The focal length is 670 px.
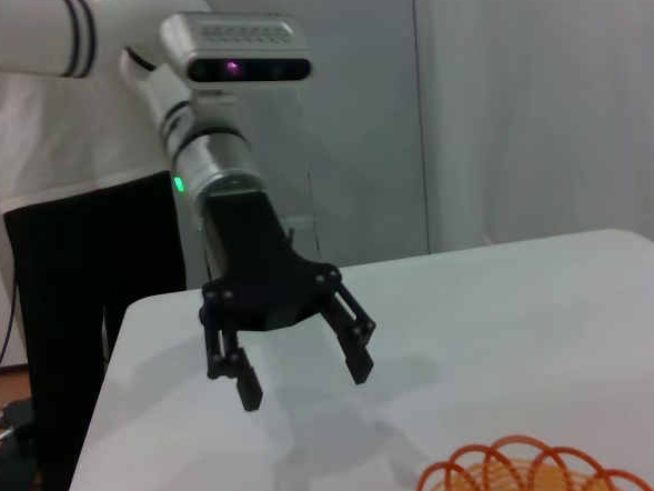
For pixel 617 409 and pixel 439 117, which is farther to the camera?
pixel 439 117

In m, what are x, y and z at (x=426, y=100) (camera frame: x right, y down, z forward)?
(0.277, -0.401, 1.864)

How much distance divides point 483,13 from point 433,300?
0.909 meters

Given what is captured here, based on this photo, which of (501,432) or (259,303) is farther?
(501,432)

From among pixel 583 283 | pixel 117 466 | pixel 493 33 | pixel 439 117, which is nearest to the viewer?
pixel 117 466

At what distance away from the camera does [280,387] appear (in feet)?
1.814

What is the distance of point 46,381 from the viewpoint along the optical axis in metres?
1.235

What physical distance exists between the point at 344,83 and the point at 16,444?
1.211 meters

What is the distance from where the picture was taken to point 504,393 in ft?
1.705

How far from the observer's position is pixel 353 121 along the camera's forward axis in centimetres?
193.2

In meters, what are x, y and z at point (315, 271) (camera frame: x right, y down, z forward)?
(-0.007, 0.016, 0.415)

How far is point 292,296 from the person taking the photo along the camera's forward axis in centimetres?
40.0

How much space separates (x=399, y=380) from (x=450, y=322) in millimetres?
110

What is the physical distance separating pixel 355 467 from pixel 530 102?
0.950 m

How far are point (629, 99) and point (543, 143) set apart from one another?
282 millimetres

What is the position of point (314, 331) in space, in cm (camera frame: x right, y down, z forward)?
(-1.2, 8.2, 63.8)

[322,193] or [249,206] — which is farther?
[322,193]

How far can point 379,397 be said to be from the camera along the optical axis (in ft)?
1.733

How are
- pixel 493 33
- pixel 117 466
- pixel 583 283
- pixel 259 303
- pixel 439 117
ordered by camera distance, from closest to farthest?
pixel 259 303, pixel 117 466, pixel 583 283, pixel 493 33, pixel 439 117

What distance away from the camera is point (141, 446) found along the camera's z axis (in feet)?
1.621

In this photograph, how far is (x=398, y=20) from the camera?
181.9 cm

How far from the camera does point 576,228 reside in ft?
3.645

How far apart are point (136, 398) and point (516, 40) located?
3.278ft
